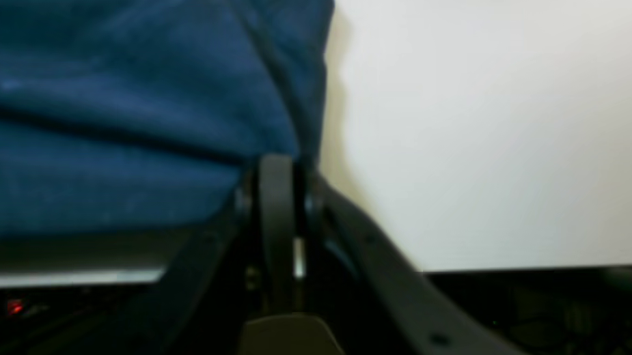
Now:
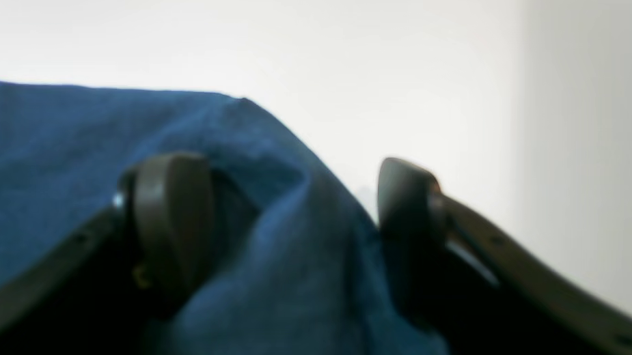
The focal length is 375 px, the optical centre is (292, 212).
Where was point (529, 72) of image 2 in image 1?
out of view
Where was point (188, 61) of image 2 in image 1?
out of view
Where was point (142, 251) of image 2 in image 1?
moved
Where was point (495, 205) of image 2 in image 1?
out of view
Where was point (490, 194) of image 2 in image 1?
out of view
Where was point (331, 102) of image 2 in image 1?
out of view
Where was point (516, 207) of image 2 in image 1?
out of view
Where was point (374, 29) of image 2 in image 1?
out of view
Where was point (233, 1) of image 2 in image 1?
out of view
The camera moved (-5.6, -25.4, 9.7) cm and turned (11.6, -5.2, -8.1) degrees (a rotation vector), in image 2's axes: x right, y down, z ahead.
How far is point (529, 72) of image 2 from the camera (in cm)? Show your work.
Same point in image 1: out of view, so can't triangulate
Depth by eye ~ 12.0 cm
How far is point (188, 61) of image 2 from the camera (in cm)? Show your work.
Same point in image 1: out of view, so can't triangulate
Depth by eye ~ 11.9 cm
